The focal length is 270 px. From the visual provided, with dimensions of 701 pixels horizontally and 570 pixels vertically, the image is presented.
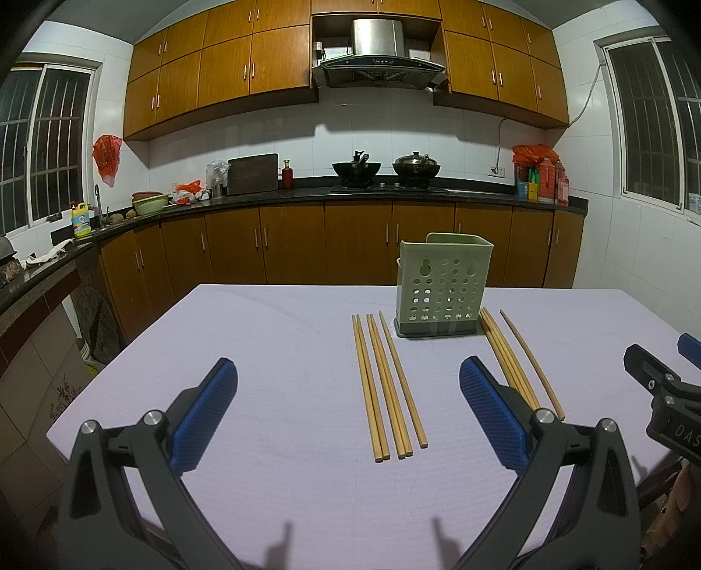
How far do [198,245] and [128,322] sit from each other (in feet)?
2.231

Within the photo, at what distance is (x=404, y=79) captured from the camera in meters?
1.493

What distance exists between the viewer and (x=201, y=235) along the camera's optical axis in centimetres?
152.1

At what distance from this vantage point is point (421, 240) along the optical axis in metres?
1.546

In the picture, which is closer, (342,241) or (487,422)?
(487,422)

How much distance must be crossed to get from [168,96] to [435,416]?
2.399m

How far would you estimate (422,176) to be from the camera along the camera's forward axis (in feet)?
5.286

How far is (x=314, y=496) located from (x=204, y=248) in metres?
1.711

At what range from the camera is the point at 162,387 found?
27.8 cm

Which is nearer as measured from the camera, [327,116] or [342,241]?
[342,241]

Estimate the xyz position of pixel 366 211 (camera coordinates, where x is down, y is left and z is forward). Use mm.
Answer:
(-422, -96, 1486)

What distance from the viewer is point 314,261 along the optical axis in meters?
1.594

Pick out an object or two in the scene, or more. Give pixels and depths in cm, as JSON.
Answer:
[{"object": "lavender tablecloth", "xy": [272, 350], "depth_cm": 37.0}, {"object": "green perforated utensil holder", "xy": [443, 287], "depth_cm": 36.8}, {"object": "steel range hood", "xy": [378, 57], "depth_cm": 120.3}]

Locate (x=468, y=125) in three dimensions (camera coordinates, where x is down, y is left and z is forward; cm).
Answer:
(-131.2, -96.8, 175.8)

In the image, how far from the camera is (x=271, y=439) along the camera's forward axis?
0.750ft

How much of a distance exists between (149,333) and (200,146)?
210.6 cm

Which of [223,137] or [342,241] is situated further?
[223,137]

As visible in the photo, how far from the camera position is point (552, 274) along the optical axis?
1.627 meters
